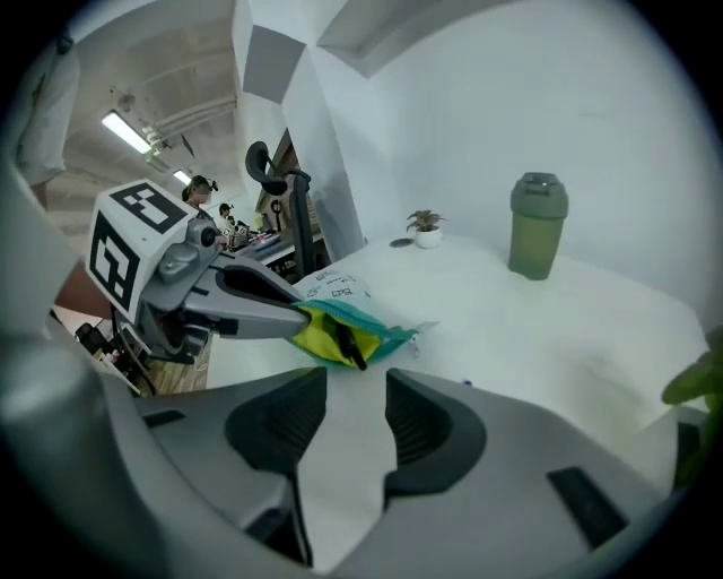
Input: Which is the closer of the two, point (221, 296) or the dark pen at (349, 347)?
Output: point (221, 296)
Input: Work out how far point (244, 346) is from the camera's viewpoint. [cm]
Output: approx. 24.1 centimetres
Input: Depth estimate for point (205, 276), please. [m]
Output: approx. 0.112 metres
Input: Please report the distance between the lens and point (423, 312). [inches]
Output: approx. 8.7 inches
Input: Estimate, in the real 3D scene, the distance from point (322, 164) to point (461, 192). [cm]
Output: approx. 49.9 centimetres
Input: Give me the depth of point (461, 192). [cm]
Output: approx. 41.2 centimetres
